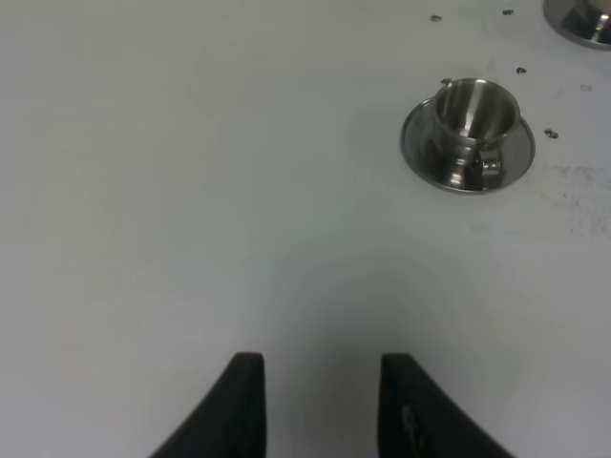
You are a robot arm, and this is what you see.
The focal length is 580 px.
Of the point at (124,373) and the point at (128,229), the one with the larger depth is the point at (128,229).
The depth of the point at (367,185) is 430mm.
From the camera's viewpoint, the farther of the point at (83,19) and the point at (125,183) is the point at (83,19).
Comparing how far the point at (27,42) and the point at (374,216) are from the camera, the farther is the point at (27,42).
